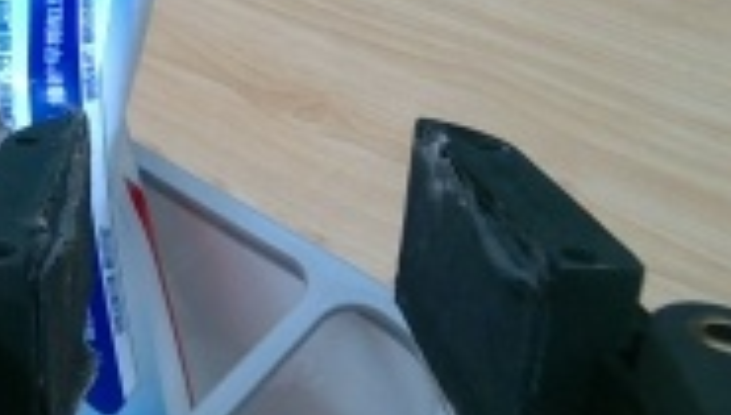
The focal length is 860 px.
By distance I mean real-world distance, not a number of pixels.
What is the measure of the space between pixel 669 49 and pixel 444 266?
13.52 inches

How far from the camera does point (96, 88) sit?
0.15 m

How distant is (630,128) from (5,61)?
27.8 cm

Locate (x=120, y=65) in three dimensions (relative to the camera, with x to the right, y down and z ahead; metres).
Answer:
(-0.046, -0.027, 0.155)

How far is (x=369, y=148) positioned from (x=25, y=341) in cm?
29.6

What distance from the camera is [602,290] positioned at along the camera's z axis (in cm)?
7.8

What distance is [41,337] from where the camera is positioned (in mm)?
71

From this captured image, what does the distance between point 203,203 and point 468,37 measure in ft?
0.82

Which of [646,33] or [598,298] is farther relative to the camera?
[646,33]

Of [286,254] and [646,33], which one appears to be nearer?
[286,254]

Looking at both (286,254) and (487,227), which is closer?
(487,227)

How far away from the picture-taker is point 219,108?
37.8cm

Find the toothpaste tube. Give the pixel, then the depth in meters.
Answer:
[57,21], 0.153 meters

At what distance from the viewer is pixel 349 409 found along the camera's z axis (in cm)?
19.0

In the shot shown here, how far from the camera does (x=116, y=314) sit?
164 mm

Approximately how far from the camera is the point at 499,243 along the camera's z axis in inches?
3.40

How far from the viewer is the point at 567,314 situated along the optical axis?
0.08 metres

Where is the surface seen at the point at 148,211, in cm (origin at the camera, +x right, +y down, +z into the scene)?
(-4.9, 0.1, 18.8)
